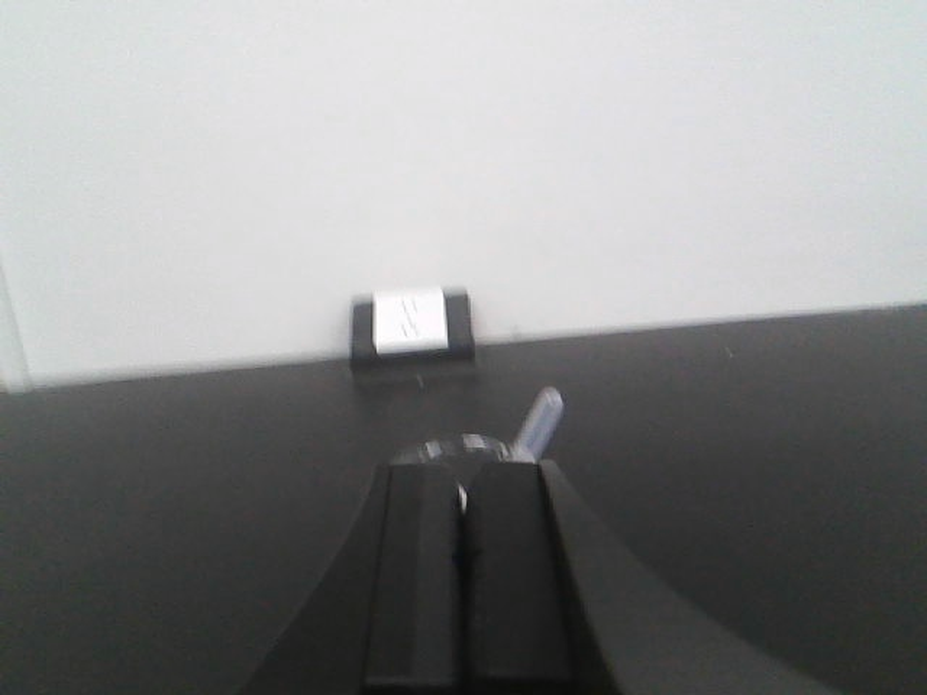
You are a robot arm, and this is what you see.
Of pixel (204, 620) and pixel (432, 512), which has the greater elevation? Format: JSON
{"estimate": "pixel (432, 512)"}
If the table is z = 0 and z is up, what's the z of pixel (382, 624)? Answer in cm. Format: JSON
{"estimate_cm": 20.9}
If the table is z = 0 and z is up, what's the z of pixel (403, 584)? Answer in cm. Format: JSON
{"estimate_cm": 20.9}
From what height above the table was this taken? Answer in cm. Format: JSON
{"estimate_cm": 26.1}
